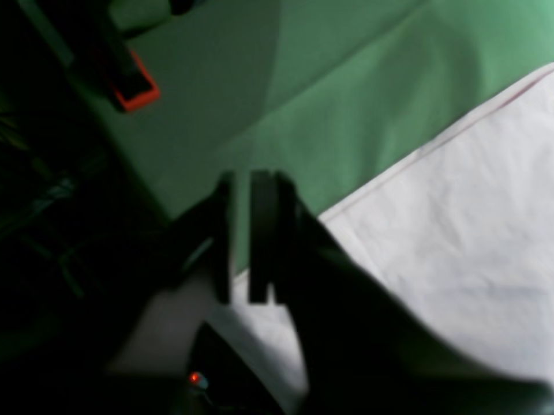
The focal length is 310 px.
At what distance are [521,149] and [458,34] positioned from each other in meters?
0.128

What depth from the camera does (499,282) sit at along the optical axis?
0.879ft

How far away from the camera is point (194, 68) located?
0.236 metres

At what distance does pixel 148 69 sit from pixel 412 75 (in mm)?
230

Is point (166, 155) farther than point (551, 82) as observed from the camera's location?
No

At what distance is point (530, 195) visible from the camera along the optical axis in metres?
0.299

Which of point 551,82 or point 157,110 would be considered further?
point 551,82

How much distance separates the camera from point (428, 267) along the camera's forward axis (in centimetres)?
25.4

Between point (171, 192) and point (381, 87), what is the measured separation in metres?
0.201

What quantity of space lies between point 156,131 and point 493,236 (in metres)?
0.283

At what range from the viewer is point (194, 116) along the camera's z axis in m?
0.228

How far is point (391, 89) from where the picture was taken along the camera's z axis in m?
0.285

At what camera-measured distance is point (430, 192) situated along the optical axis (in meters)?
0.271

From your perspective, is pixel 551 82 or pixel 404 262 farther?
pixel 551 82

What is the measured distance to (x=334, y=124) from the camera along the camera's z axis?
261 millimetres

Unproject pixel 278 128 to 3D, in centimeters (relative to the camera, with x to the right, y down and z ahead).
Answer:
(0.0, -6.2, 24.5)

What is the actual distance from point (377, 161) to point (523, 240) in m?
0.145

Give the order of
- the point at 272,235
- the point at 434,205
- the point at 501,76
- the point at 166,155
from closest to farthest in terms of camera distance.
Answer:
1. the point at 272,235
2. the point at 166,155
3. the point at 434,205
4. the point at 501,76

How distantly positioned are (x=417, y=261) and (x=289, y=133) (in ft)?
0.461

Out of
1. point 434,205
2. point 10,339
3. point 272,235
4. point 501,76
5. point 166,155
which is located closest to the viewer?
point 272,235

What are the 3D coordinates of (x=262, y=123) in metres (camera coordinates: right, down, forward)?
(-0.012, -0.065, 0.243)

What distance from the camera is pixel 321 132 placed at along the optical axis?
0.838 ft

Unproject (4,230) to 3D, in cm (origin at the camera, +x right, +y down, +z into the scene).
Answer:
(-73.9, 6.2, 77.8)
